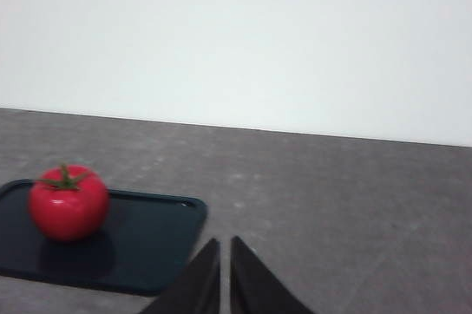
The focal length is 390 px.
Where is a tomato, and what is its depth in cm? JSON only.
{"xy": [68, 197], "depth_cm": 38.8}
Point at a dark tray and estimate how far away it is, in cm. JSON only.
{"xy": [141, 246], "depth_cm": 41.2}
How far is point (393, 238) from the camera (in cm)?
44.4
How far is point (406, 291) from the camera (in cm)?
37.0
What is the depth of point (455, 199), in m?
0.529
